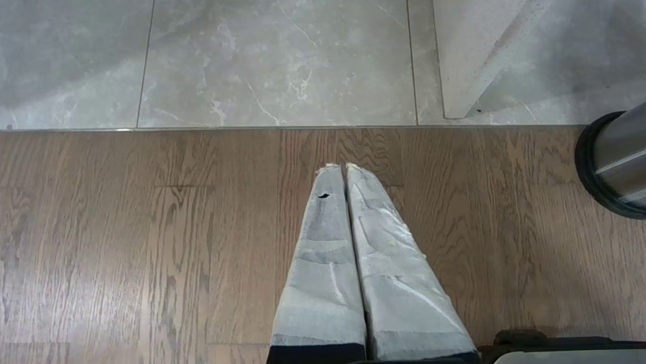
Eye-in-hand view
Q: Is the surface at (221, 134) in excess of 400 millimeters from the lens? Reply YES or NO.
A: YES
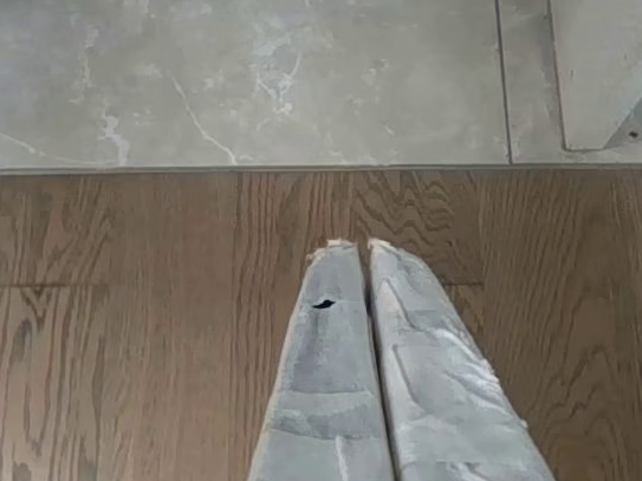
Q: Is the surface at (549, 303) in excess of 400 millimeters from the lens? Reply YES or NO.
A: YES
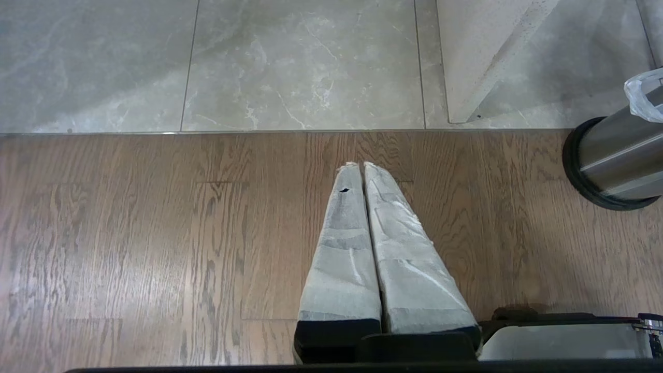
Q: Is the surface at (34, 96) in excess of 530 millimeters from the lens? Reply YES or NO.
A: YES
